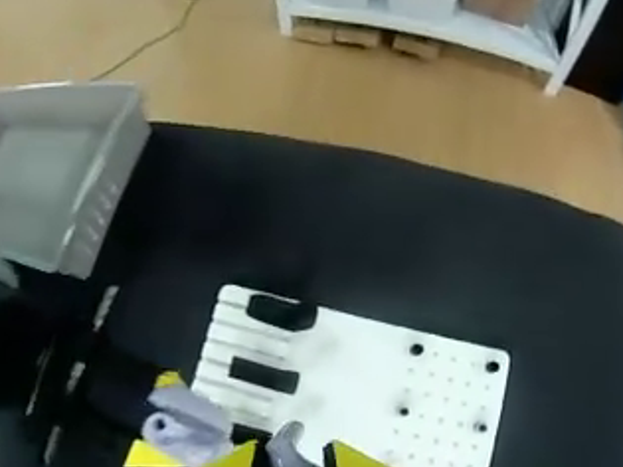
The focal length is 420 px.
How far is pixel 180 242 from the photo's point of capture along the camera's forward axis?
0.440 metres

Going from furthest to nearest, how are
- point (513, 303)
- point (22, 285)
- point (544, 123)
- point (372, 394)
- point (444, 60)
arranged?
point (444, 60), point (544, 123), point (22, 285), point (513, 303), point (372, 394)

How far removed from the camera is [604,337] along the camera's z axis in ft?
1.229

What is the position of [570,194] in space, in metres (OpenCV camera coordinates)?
(0.933, -0.172, 1.310)

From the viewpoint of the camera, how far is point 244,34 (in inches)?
66.89

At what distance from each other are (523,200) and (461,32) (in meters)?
1.269

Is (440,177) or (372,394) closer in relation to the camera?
(372,394)

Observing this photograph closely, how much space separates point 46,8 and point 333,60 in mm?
2033

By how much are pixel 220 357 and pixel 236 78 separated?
1.431 metres

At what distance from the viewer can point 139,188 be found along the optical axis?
47.2cm

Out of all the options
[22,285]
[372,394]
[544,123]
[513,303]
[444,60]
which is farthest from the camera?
[444,60]

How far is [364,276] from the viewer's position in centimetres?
41.6

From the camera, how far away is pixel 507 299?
1.309 ft

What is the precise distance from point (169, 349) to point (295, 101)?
127.5 cm

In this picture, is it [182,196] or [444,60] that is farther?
[444,60]

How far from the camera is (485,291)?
404 mm

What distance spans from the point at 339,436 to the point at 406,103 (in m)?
1.362

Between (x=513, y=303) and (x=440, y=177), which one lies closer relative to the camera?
(x=513, y=303)

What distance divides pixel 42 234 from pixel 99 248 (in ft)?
0.347

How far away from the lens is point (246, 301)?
0.403 meters

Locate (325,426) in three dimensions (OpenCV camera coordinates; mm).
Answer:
(13, 174, 350)

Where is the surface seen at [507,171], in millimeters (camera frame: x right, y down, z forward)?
(683, -238, 1354)

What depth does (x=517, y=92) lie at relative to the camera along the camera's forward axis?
4.952 ft
